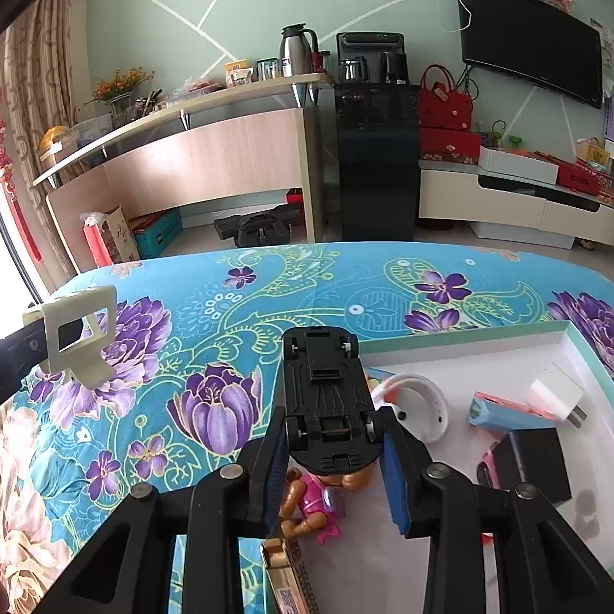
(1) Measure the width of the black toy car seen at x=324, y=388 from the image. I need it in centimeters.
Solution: About 3.5 centimeters.
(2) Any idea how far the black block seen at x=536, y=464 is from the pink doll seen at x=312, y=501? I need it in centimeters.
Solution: About 13.3 centimeters, straight-line.
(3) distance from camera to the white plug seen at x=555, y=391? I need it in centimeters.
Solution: Looks like 18.7 centimeters.
